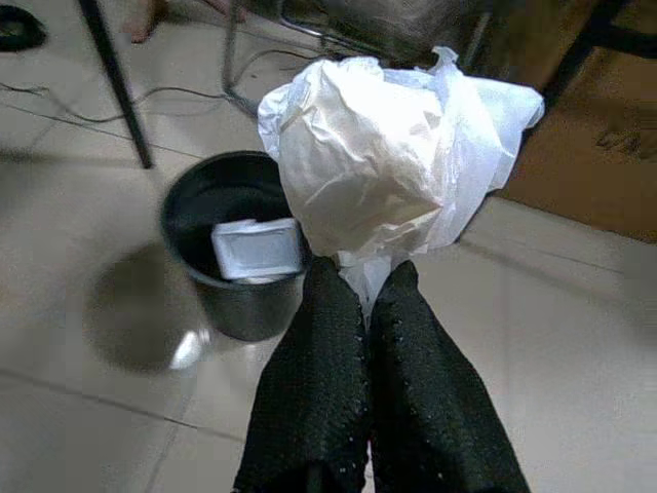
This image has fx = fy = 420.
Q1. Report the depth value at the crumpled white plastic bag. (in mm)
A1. 75 mm

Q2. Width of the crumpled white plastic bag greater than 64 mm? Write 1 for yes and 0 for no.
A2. 0

